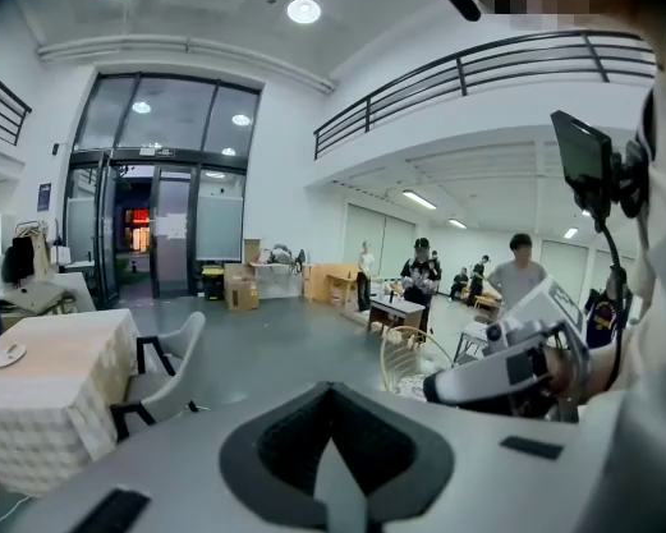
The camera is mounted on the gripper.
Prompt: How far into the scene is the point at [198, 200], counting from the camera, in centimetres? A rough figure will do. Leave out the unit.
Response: 314

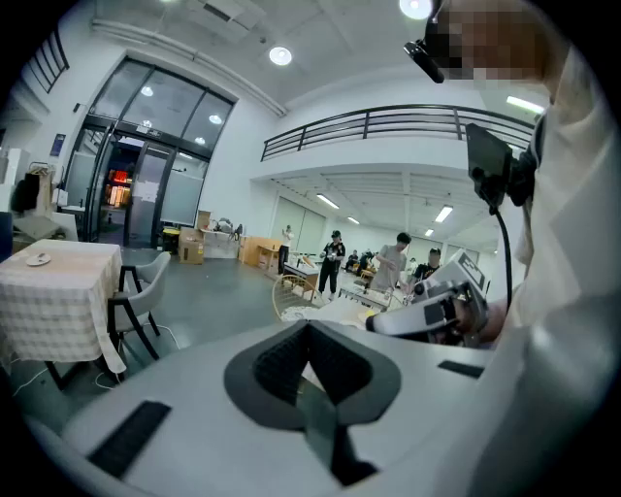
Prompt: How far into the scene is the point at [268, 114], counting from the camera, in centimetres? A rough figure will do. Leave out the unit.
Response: 365

